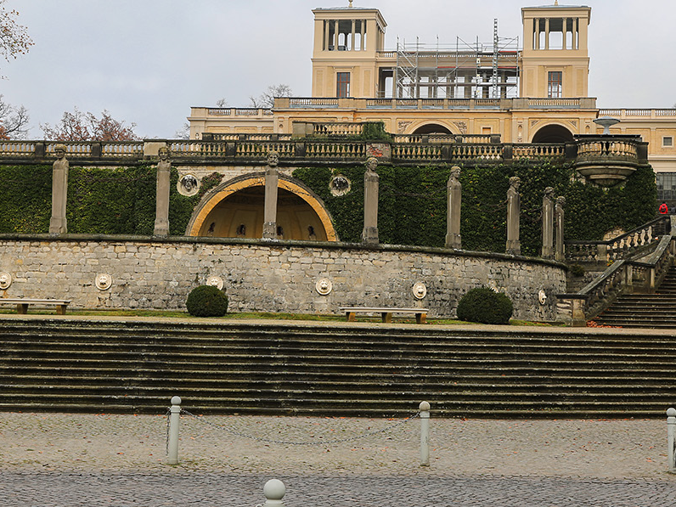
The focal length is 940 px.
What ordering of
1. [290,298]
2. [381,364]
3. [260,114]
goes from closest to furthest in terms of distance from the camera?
[381,364], [290,298], [260,114]

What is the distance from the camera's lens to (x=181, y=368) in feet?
58.1

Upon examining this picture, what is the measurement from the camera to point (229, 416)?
1610 centimetres

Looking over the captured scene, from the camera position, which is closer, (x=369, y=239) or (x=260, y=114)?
(x=369, y=239)

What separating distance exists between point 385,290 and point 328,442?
13.5m

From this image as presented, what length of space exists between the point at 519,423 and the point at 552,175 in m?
24.4

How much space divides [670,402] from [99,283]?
15.5 meters

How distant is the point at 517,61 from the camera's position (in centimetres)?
6893

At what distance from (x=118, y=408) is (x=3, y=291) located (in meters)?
11.7

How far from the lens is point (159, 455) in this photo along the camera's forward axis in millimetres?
12004

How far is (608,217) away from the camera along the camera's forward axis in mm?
38376

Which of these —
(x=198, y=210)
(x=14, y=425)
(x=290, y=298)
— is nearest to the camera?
(x=14, y=425)

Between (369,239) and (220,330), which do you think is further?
(369,239)

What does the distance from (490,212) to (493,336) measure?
20.7m

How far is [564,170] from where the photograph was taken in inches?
1534

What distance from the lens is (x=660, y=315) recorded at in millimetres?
25582

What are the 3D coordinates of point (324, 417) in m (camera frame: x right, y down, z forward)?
(-0.22, 2.80, 16.31)

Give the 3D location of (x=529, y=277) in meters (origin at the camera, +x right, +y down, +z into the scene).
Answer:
(6.02, 0.75, 29.38)

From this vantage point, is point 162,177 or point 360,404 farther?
point 162,177

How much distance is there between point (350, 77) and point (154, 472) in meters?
59.8

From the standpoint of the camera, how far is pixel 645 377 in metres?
18.3

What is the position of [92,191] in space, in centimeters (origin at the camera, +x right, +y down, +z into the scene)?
(-1062, -271, 4144)

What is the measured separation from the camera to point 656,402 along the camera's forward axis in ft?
57.2
